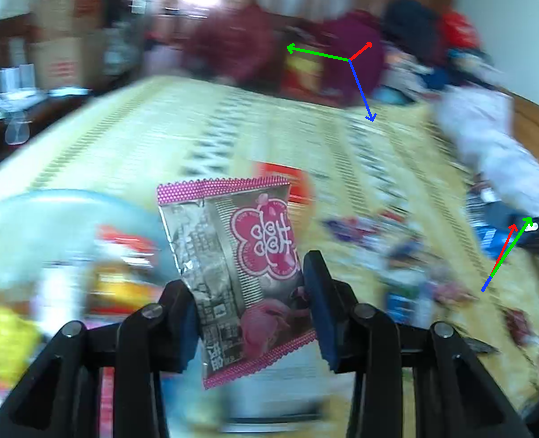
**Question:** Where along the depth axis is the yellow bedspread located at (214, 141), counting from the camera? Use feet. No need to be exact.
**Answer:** 2 feet

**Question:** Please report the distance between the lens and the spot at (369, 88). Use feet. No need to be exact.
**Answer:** 5 feet

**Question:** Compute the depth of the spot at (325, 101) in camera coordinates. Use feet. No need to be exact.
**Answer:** 5 feet

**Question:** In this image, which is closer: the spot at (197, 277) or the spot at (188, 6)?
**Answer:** The spot at (197, 277)

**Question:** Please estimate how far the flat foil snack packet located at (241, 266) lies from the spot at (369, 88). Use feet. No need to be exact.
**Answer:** 6 feet

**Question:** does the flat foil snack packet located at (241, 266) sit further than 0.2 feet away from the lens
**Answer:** Yes

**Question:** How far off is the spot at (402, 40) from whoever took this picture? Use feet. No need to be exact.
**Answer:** 4 feet

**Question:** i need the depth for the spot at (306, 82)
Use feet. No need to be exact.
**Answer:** 5 feet

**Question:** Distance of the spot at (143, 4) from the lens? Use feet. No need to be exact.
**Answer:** 5 feet

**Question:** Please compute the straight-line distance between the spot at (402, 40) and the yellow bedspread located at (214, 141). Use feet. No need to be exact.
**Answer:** 5 feet

